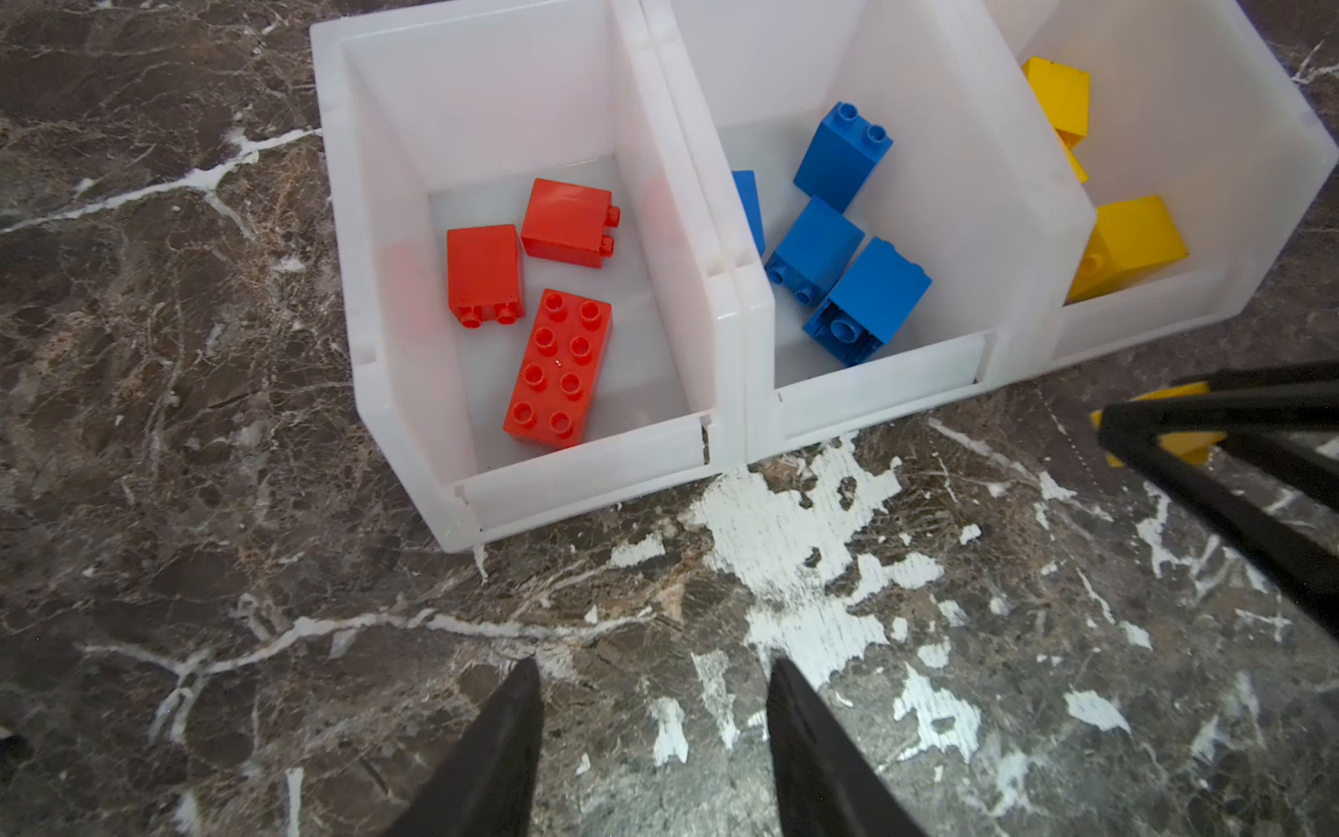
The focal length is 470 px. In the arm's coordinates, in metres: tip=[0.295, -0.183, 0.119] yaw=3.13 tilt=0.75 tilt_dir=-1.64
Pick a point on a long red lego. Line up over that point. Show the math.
Long red lego: at (574, 321)
Spot straight below the gripper: (635, 621)
Gap right in the picture ~ -0.028 m
Gap up in the picture ~ 0.121 m
Picture right, in the arm's axes = (cos(yaw), sin(yaw)) = (cos(3.13), sin(3.13)) = (-1.000, 0.012)
Picture up, in the arm's axes = (-sin(yaw), cos(yaw)) = (-0.012, -1.000)
Move = gap right * picture right + gap up * picture up = -0.028 * (-1.000, 0.012) + 0.121 * (-0.012, -1.000) = (0.027, -0.121) m
New position = tip + move = (0.295, -0.183) + (0.027, -0.121) = (0.322, -0.304) m
Length of the move = sqrt(0.027**2 + (-0.121)**2) = 0.124 m
Lined up to begin with (within 0.02 m)? 0.124 >= 0.02, so no
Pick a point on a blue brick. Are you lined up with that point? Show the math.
Blue brick: at (848, 146)
Spot straight below the gripper: (635, 621)
Gap right in the picture ~ 0.096 m
Gap up in the picture ~ 0.193 m
Picture right, in the arm's axes = (cos(yaw), sin(yaw)) = (cos(3.13), sin(3.13)) = (-1.000, 0.012)
Picture up, in the arm's axes = (-sin(yaw), cos(yaw)) = (-0.012, -1.000)
Move = gap right * picture right + gap up * picture up = 0.096 * (-1.000, 0.012) + 0.193 * (-0.012, -1.000) = (-0.098, -0.192) m
New position = tip + move = (0.295, -0.183) + (-0.098, -0.192) = (0.197, -0.375) m
Length of the move = sqrt((-0.098)**2 + (-0.192)**2) = 0.216 m
Lined up (within 0.02 m)? 0.216 >= 0.02, so no
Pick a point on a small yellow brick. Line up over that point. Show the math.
Small yellow brick: at (1062, 85)
Spot straight below the gripper: (635, 621)
Gap right in the picture ~ 0.213 m
Gap up in the picture ~ 0.236 m
Picture right, in the arm's axes = (cos(yaw), sin(yaw)) = (cos(3.13), sin(3.13)) = (-1.000, 0.012)
Picture up, in the arm's axes = (-sin(yaw), cos(yaw)) = (-0.012, -1.000)
Move = gap right * picture right + gap up * picture up = 0.213 * (-1.000, 0.012) + 0.236 * (-0.012, -1.000) = (-0.216, -0.233) m
New position = tip + move = (0.295, -0.183) + (-0.216, -0.233) = (0.079, -0.416) m
Length of the move = sqrt((-0.216)**2 + (-0.233)**2) = 0.318 m
Lined up to begin with (within 0.02 m)? 0.318 >= 0.02, so no
